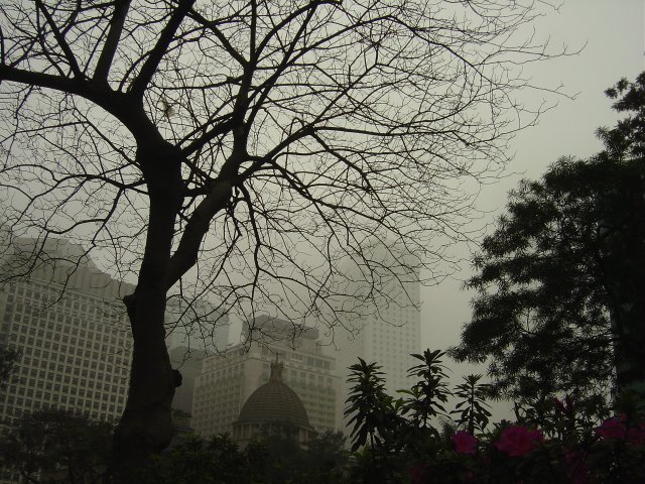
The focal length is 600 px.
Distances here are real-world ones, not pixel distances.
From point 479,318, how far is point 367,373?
313 inches

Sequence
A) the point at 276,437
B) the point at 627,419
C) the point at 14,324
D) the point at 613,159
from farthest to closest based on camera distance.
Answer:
1. the point at 14,324
2. the point at 276,437
3. the point at 613,159
4. the point at 627,419

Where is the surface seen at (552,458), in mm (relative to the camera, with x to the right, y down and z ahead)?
(830, 779, 2168)

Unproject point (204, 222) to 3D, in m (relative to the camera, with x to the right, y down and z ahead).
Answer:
(-0.80, -0.13, 4.09)

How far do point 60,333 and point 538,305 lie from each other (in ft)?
224

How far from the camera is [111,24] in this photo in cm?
403

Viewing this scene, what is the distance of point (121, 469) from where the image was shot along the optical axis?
134 inches

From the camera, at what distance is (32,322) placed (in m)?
63.8

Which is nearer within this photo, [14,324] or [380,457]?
[380,457]

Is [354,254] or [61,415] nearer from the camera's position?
[354,254]

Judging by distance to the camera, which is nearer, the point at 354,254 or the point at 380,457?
the point at 380,457

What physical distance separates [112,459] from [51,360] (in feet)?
237

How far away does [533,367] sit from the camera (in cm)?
965

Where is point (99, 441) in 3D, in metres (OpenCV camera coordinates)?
(-6.02, 5.37, 16.22)

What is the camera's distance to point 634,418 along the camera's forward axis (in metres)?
2.04

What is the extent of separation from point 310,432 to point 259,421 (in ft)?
23.7

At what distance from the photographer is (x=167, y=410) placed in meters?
3.59

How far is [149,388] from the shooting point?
3543 millimetres

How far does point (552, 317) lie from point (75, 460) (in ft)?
44.7

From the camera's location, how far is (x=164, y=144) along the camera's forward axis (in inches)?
154

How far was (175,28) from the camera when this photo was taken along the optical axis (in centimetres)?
367

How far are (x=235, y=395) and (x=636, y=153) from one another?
243 feet

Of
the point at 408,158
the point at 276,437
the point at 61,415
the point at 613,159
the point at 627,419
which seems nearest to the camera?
the point at 627,419
